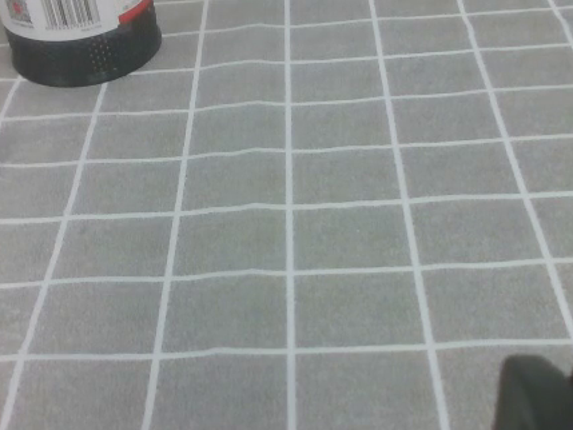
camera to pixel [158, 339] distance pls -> Around 288 mm.
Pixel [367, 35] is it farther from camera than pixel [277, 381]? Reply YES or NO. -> YES.
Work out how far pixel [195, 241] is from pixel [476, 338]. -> I'd say 118 mm.
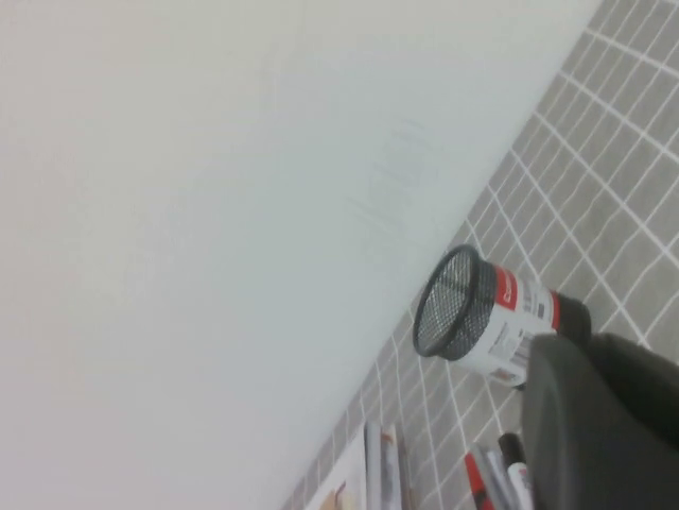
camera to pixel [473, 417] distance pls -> Around 584 mm.
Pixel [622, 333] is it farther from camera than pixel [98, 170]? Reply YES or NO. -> NO.
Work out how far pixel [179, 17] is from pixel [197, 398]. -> I'd say 533 mm.
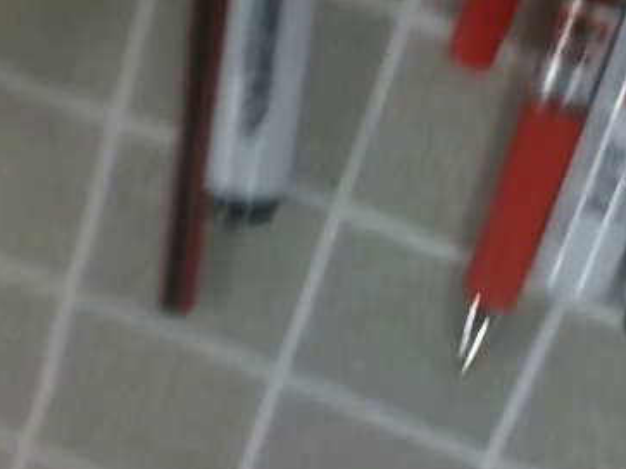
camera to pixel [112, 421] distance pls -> Around 228 mm.
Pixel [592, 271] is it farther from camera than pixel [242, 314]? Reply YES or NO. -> NO.
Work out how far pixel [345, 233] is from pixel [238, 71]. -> I'd say 39 mm.
